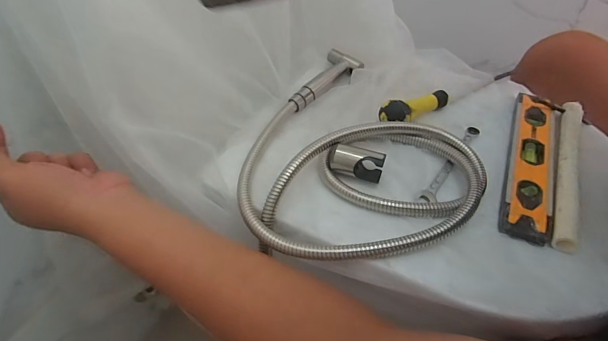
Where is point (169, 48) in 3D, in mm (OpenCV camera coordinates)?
(-120, -109, 309)

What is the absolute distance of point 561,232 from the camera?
11.82 inches

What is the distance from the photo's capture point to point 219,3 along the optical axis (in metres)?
0.204

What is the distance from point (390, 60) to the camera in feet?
1.589

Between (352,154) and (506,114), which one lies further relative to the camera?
(506,114)

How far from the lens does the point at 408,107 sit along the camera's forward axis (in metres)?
0.402

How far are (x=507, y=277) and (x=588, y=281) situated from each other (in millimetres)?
66

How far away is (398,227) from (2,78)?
15.96 inches

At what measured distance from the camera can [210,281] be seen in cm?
26.6

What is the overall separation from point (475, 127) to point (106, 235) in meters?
0.403

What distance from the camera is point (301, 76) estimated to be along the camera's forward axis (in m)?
0.504

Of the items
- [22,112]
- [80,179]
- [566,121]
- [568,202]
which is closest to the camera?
[80,179]

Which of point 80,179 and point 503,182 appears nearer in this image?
point 80,179

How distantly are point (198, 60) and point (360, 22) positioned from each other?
245 mm

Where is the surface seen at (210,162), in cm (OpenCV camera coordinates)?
(-9.8, -0.8, 36.4)

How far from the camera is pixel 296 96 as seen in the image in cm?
43.5

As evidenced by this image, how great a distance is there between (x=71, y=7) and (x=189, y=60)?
97 mm

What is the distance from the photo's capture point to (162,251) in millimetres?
274

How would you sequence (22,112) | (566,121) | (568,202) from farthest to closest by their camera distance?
(566,121) → (22,112) → (568,202)

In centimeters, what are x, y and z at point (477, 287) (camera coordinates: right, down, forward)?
(14.1, 9.5, 28.2)

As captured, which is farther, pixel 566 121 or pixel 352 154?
pixel 566 121

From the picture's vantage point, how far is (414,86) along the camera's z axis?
46.3 cm

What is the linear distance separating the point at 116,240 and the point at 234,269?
0.313ft
